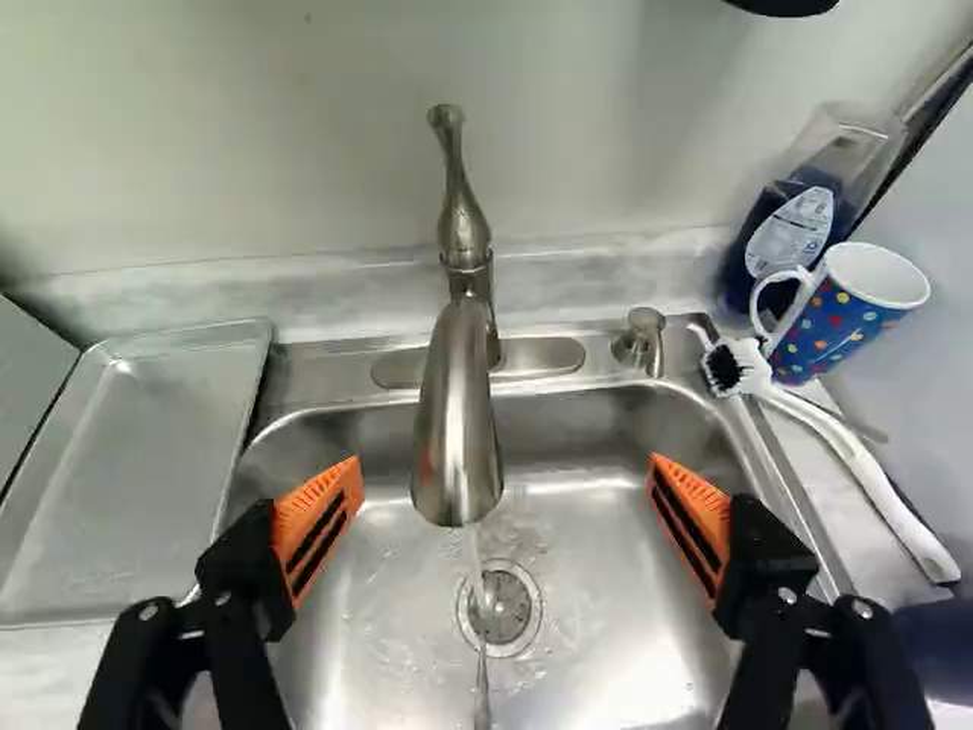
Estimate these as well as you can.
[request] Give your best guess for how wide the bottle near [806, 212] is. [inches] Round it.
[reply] My estimate is 4 in.
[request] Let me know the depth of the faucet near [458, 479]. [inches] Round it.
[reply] I'd estimate 7 in.
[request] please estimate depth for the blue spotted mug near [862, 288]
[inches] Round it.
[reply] The blue spotted mug near [862, 288] sits about 13 in away.
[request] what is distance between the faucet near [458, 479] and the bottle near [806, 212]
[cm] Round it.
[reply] Close to 41 cm.
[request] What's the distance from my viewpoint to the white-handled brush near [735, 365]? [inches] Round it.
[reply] Depth: 15 in.
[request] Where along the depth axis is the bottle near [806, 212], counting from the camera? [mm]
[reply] It's roughly 342 mm from the lens.
